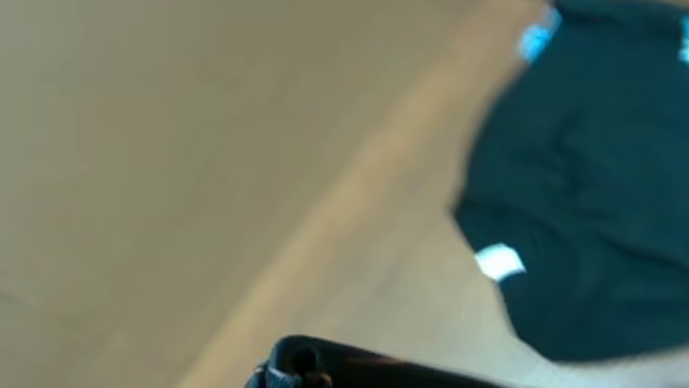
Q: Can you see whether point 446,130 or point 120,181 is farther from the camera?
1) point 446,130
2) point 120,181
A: 1) point 446,130
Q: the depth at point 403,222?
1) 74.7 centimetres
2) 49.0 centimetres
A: 1) 74.7 centimetres
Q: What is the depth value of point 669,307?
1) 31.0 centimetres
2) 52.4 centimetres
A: 2) 52.4 centimetres
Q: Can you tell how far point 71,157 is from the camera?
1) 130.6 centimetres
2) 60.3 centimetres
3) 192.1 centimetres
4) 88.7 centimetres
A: 2) 60.3 centimetres
